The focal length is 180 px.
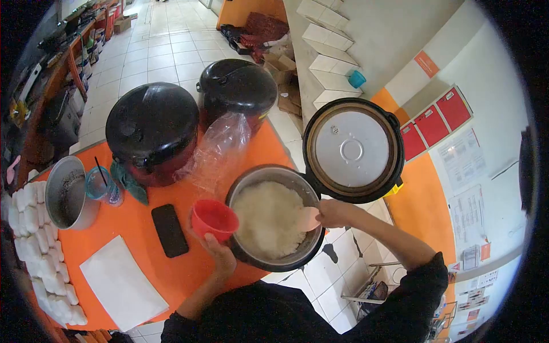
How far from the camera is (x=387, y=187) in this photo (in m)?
0.361

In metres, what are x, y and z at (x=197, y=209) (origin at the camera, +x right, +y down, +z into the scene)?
(-0.135, 0.080, 0.334)

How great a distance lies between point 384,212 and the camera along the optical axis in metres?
2.081

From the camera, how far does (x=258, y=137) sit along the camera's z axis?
580 millimetres

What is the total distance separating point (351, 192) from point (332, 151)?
0.122 m

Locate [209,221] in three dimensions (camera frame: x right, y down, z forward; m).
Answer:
(-0.107, 0.100, 0.320)

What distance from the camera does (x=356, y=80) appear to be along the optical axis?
5.972 ft

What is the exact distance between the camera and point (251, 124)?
53.4cm

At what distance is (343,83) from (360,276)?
7.543 ft

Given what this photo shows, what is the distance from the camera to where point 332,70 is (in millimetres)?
1721

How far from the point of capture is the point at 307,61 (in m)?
1.540

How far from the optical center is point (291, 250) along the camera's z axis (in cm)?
40.0

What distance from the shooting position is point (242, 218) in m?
0.405

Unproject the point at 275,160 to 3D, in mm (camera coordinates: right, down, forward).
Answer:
(39, -36, 629)
